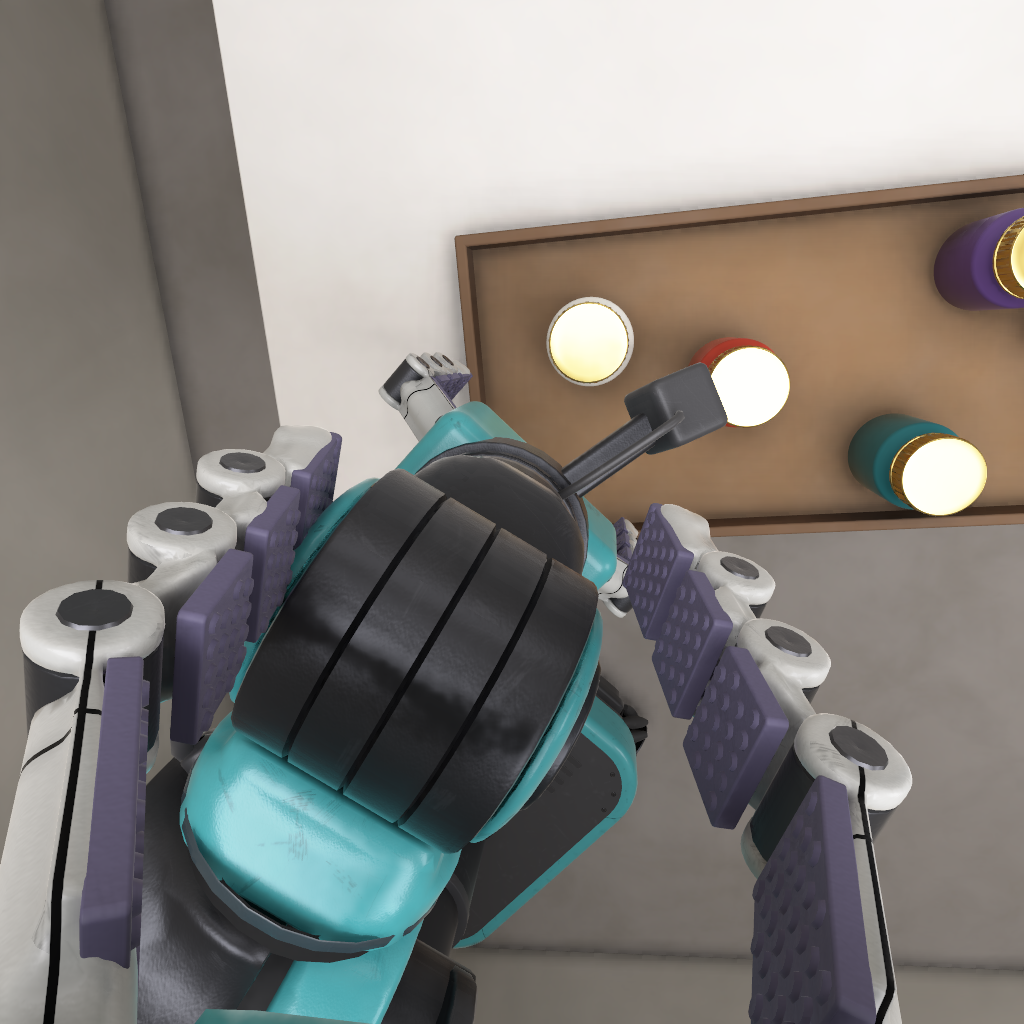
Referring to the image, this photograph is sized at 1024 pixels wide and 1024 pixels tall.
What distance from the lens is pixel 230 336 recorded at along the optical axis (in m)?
1.31

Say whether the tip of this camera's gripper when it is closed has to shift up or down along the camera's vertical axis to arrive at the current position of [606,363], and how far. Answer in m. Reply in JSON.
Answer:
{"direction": "up", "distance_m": 0.095}

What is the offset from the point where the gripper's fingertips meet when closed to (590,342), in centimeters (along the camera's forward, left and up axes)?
(27.5, -5.2, 10.7)

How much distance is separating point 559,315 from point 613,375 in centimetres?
5.7

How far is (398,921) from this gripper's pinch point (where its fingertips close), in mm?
86

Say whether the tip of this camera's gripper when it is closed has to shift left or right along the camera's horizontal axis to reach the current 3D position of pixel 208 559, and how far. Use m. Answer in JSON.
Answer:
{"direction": "left", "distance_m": 0.037}

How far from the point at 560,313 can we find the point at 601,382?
51 mm

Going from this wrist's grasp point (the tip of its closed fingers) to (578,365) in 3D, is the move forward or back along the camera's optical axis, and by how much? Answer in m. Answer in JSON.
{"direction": "forward", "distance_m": 0.280}

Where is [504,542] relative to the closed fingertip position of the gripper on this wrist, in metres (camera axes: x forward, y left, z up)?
(0.003, -0.004, 0.000)

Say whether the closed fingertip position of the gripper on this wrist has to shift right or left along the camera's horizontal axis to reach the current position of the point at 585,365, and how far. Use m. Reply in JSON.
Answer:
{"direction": "right", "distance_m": 0.050}

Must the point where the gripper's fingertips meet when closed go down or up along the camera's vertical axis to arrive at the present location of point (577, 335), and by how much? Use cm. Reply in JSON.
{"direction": "up", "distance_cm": 11.2}

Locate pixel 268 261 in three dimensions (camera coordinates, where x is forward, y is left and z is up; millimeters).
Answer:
(532, 181, 187)

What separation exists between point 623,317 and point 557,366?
5.7cm

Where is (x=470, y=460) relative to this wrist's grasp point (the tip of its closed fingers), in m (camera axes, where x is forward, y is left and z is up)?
(0.056, 0.007, 0.021)

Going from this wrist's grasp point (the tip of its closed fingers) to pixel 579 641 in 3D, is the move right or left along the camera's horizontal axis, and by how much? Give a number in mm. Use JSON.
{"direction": "right", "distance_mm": 19}

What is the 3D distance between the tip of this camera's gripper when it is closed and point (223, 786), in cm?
7.9

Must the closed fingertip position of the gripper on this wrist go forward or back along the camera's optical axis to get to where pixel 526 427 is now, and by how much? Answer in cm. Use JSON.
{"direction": "forward", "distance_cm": 38.2}

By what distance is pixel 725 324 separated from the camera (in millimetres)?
495

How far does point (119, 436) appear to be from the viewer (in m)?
1.18

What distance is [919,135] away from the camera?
1.502ft
